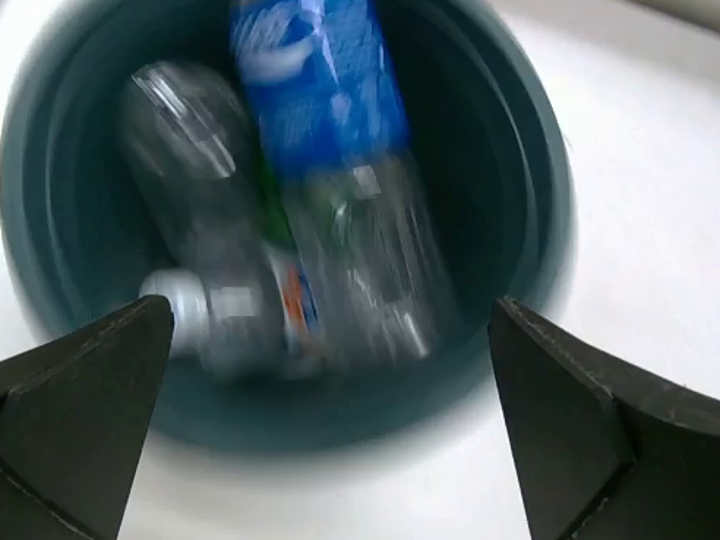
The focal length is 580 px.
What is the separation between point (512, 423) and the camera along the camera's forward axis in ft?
0.43

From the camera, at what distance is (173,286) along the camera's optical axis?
0.907ft

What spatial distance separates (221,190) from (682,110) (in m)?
0.48

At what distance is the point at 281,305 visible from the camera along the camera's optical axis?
28.9 centimetres

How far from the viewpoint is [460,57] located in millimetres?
258

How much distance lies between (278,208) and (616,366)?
209mm

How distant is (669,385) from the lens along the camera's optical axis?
90 mm

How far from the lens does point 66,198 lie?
8.95 inches

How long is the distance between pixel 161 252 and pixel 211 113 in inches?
3.40

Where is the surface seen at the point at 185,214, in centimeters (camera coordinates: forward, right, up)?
(27.9, -8.6, 2.7)

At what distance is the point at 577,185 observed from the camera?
519 millimetres

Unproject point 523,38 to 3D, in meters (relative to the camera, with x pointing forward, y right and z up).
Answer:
(0.531, 0.153, 0.217)

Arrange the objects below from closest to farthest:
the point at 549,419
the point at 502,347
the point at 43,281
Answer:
the point at 549,419, the point at 502,347, the point at 43,281

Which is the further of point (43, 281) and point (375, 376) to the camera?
point (375, 376)

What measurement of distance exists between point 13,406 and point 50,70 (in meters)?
0.17

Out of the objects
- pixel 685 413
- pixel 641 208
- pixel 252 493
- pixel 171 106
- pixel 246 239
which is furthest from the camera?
pixel 641 208

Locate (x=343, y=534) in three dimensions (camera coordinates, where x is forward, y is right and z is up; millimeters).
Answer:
(437, -13, -198)

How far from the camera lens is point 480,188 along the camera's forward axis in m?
0.29

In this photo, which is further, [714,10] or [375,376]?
[714,10]

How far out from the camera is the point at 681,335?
50.9 cm

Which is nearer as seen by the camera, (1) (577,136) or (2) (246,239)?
(2) (246,239)

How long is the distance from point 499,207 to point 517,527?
11.73 inches

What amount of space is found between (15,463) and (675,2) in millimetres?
646
